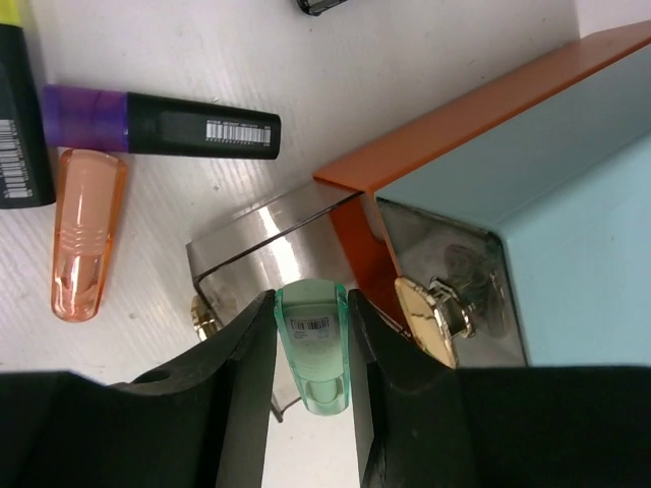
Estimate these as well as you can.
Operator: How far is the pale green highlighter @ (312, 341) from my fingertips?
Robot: 1.5 cm
